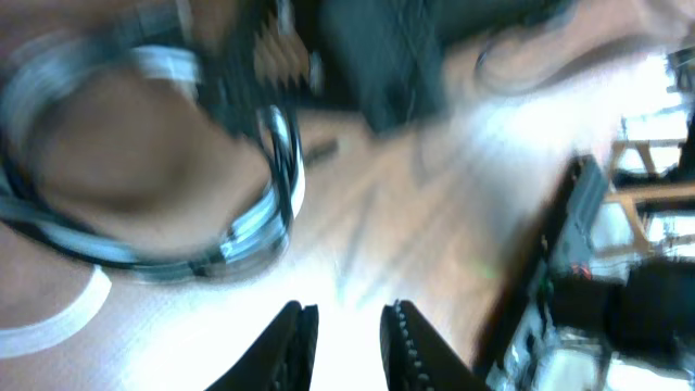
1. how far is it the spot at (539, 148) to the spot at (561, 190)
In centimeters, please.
about 6.7 cm
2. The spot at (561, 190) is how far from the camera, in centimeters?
about 44.4 cm
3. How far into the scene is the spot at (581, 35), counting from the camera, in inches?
about 19.5 in
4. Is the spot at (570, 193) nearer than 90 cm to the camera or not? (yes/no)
yes
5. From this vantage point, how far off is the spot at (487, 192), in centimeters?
about 37.1 cm
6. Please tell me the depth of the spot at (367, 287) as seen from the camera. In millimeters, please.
about 287 mm
